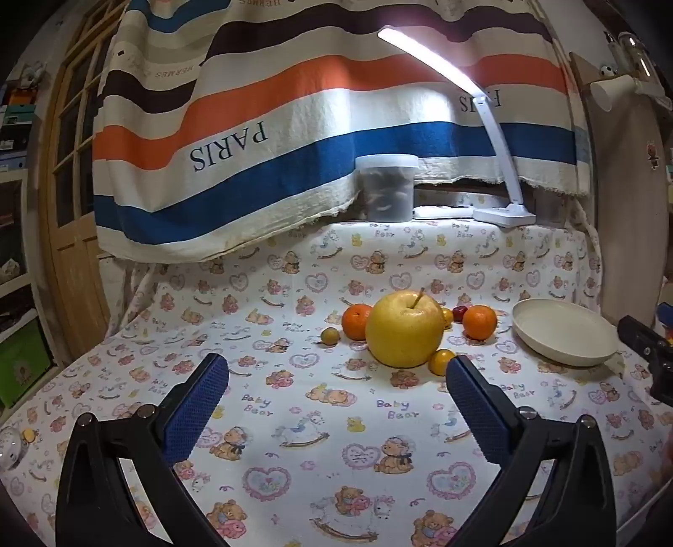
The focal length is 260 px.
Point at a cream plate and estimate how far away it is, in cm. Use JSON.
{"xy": [547, 323], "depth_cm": 30.1}
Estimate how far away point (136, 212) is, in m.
0.306
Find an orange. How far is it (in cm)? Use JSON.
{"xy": [480, 319], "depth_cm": 29.7}
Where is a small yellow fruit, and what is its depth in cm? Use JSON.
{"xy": [438, 363], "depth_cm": 24.5}
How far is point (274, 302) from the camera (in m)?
0.416
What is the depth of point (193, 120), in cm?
27.7
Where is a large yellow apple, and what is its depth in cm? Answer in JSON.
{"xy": [403, 335], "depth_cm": 24.9}
